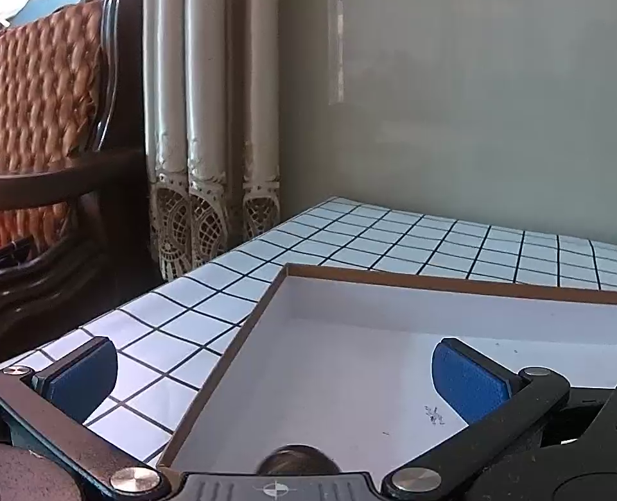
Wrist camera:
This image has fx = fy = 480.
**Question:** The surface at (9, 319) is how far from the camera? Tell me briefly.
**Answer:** 58cm.

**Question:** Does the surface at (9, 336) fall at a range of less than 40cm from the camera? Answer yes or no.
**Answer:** no

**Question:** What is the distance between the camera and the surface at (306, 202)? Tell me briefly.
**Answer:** Estimated at 76cm.

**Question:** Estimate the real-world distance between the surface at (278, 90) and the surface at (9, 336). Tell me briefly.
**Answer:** 53cm

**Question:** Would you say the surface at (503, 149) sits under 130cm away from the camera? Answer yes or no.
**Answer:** yes

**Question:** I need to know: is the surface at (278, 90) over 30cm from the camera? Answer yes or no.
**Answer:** yes

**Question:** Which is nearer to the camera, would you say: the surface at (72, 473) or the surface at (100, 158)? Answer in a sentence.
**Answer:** That's the surface at (72, 473).

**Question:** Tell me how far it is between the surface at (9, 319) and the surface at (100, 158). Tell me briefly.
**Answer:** Roughly 28cm in a straight line.

